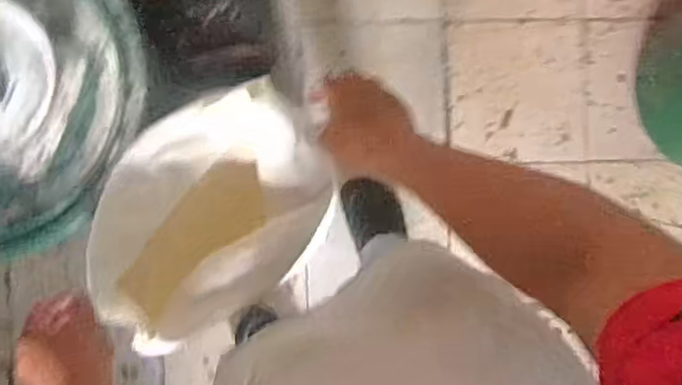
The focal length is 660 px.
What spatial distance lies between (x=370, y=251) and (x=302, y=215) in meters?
0.205

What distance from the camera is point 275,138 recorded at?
2.645 ft

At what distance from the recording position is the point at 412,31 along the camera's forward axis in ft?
4.702

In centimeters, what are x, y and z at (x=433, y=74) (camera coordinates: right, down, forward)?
(20.0, -25.3, 143.0)

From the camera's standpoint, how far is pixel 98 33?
84.6 cm

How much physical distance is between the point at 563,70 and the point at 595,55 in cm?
8.2

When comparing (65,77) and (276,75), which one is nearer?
(65,77)

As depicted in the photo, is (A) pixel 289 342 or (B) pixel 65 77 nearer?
(A) pixel 289 342

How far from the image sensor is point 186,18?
1114 millimetres

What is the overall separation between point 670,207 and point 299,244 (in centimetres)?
100.5

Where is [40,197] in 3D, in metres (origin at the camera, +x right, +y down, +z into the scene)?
(-0.389, 0.007, 0.858)

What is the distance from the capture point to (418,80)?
1.429 meters

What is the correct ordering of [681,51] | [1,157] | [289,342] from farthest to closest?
[681,51]
[1,157]
[289,342]

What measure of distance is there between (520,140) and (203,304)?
0.878 m

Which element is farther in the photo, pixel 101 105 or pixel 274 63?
pixel 274 63

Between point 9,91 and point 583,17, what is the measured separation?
3.855 feet

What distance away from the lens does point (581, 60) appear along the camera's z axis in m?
1.459

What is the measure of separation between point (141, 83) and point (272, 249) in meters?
0.273

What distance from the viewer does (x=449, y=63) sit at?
1.429 metres

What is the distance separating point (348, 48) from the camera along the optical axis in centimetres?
143.8

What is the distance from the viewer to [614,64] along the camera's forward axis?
1.469 meters

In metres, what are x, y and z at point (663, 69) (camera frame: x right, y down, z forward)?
(0.781, -0.296, 1.607)

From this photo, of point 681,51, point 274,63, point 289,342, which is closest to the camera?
point 289,342
